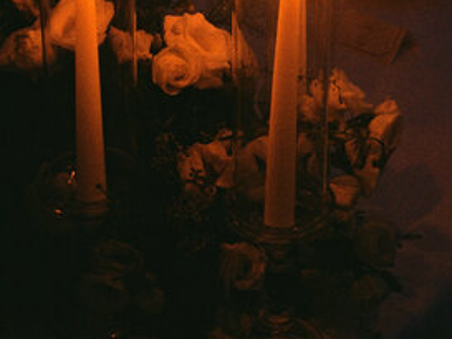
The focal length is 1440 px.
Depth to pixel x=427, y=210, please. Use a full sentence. Pixel x=427, y=210 sits 148.0 cm from the camera.
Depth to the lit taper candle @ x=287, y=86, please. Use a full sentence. The lit taper candle @ x=287, y=86 sits 123.3 cm from the camera.
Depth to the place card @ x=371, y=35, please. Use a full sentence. The place card @ x=371, y=35 sits 174.9 cm from the camera.
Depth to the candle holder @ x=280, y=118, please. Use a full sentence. The candle holder @ x=280, y=118 sits 124.4 cm from the camera.
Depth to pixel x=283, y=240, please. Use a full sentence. Pixel x=283, y=240 sits 127.4 cm from the camera.
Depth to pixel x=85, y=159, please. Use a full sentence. Pixel x=85, y=159 sits 131.7 cm from the camera.
